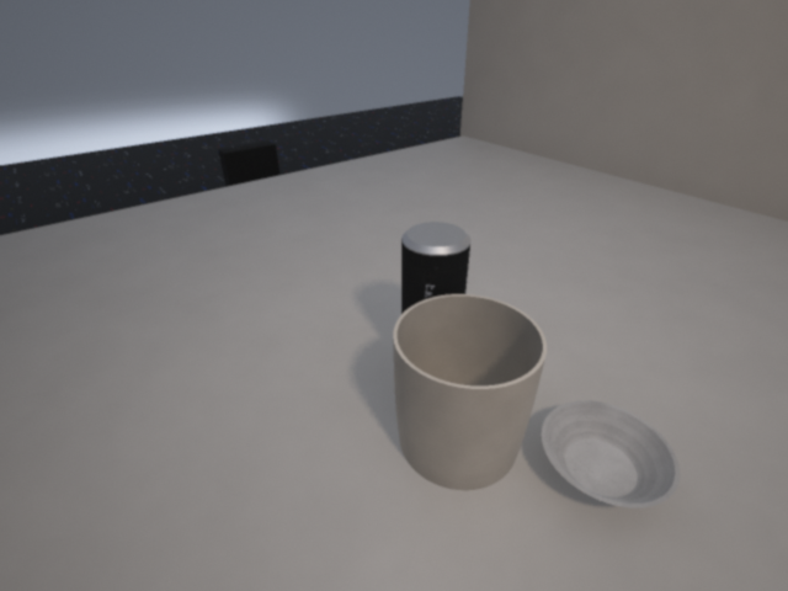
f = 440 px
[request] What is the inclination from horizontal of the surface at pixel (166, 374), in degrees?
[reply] 0
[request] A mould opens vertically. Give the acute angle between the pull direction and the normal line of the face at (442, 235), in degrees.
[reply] 0
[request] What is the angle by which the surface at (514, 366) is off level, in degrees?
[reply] 88
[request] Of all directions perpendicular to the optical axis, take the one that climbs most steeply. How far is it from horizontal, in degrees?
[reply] 57
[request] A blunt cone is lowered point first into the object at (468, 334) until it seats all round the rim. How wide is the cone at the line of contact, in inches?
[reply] 3.7
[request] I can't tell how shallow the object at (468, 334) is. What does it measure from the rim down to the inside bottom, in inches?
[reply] 3.6
